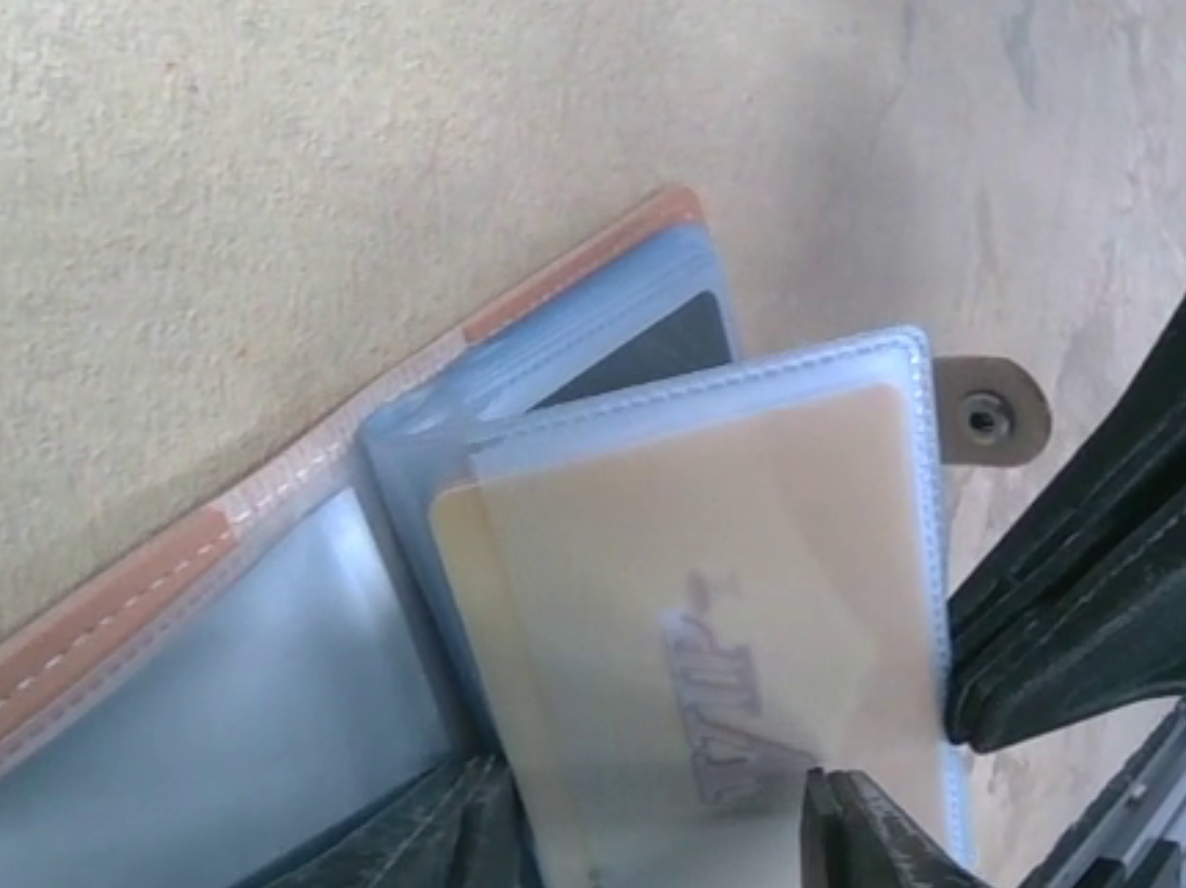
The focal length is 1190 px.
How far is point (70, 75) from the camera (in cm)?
10.5
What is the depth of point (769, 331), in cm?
21.5
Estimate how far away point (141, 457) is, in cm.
11.3
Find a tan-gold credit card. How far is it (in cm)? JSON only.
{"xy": [689, 542], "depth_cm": 13.8}
